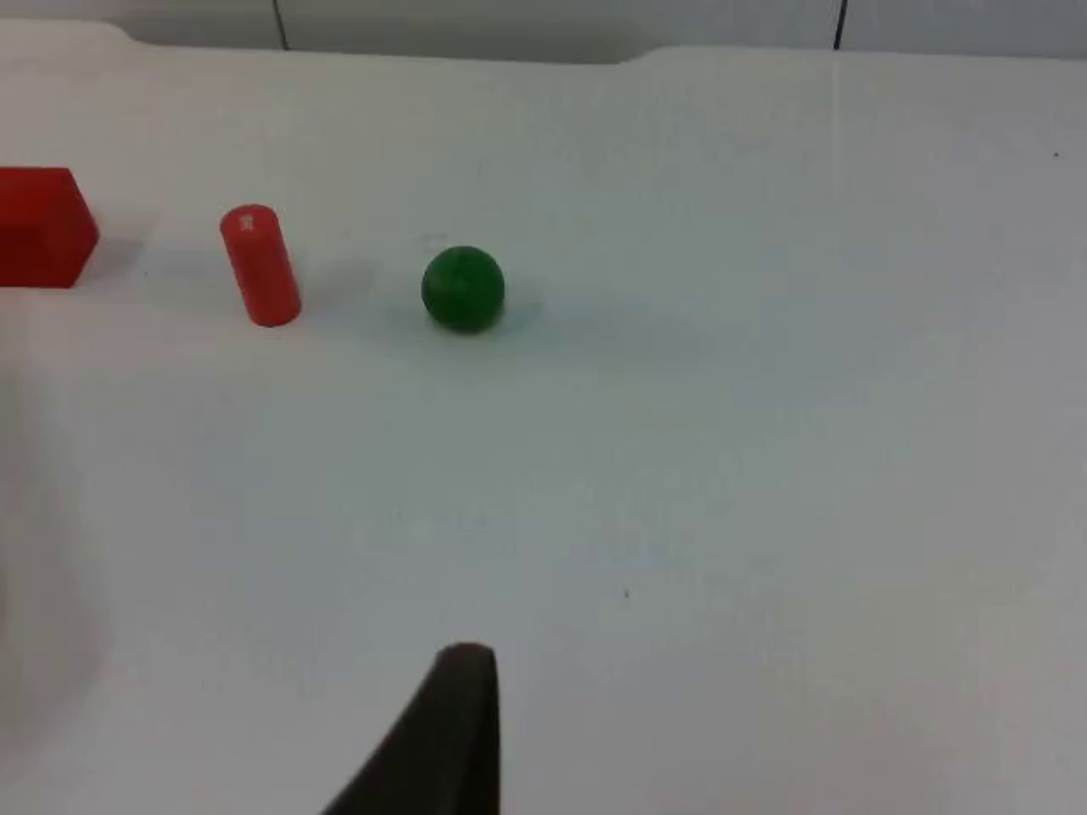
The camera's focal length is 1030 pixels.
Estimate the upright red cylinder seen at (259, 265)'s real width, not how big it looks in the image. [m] Somewhere near 0.03 m.
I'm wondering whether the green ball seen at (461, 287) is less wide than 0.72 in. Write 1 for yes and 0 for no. 0
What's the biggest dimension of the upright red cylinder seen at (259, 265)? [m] It comes to about 0.07 m.
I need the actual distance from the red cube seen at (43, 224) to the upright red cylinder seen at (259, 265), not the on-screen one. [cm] It comes to 13 cm.
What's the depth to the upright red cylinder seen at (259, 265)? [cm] The depth is 53 cm.
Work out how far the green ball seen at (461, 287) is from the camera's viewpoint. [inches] Roughly 21 in from the viewpoint.
